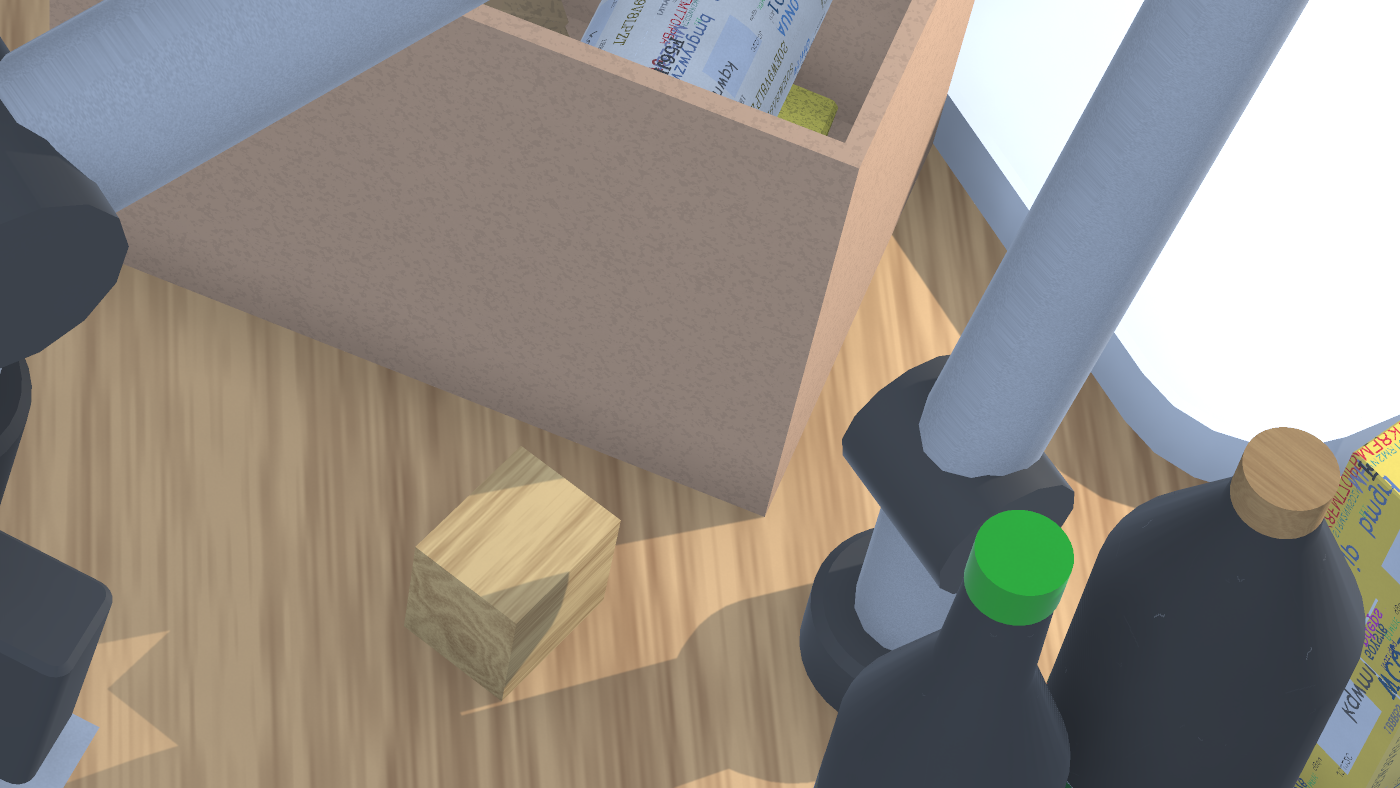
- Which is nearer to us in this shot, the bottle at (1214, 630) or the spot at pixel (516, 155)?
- The bottle at (1214, 630)
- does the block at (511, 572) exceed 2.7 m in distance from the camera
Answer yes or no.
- No
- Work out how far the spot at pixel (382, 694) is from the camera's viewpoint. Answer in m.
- About 1.5 m
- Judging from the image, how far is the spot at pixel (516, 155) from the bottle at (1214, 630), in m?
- About 0.3 m
